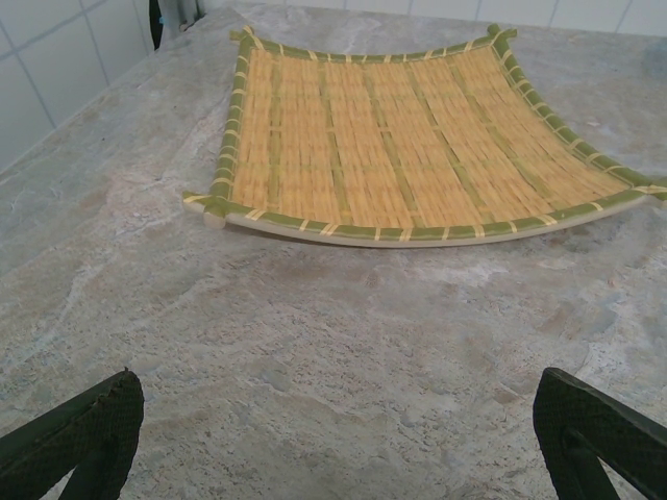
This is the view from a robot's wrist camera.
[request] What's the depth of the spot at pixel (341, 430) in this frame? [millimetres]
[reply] 135 mm
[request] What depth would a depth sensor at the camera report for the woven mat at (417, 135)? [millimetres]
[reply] 255 mm
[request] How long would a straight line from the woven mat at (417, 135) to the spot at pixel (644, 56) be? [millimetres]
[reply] 283 mm
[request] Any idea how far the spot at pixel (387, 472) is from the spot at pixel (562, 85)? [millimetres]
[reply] 328 mm
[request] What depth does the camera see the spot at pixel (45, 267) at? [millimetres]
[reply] 182 mm
